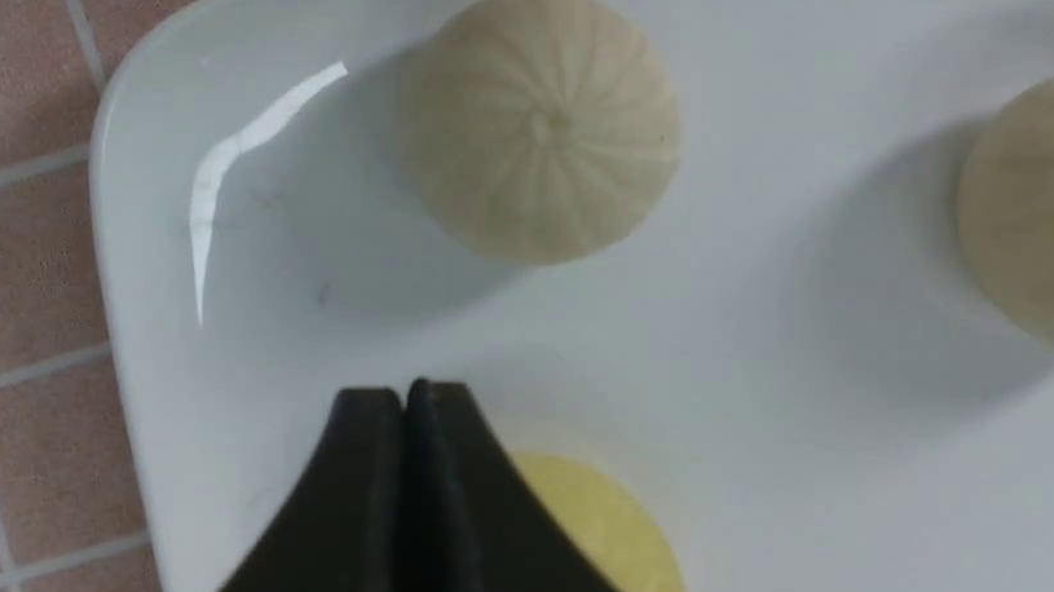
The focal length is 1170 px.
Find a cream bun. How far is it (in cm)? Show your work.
Location: (542, 123)
Edge pixels: (413, 189), (663, 64)
Size in pixels = √((663 − 413)² + (189 − 64)²) = 280 px
True size ≈ 4.9 cm
Distance from the camera = focal length × true size / size in pixels = 1170 × 4.9 / 280 = 20.5 cm
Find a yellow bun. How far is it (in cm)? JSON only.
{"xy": [607, 533], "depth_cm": 20.1}
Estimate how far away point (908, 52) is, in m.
0.239
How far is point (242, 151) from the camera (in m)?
0.231
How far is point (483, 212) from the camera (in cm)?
19.9
